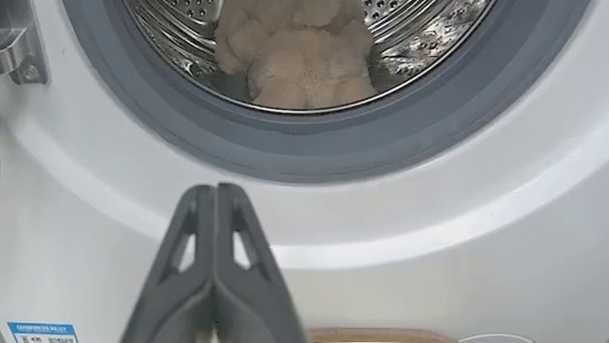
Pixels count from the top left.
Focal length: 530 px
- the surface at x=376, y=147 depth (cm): 41.4
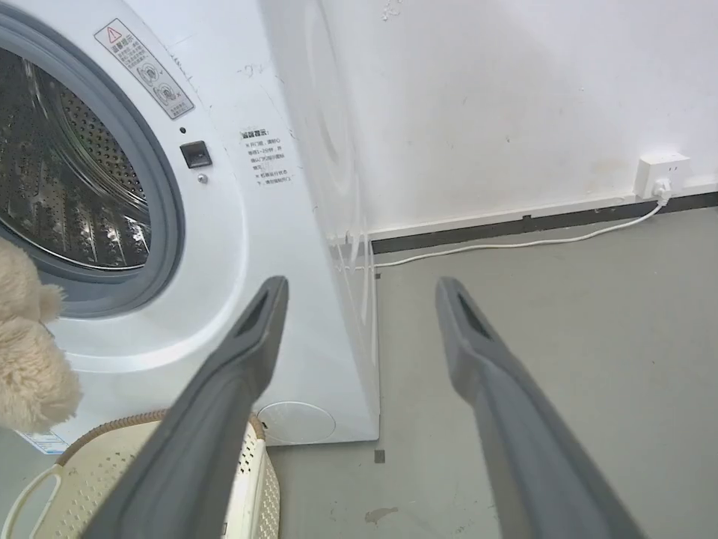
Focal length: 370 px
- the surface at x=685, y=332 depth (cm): 63.6
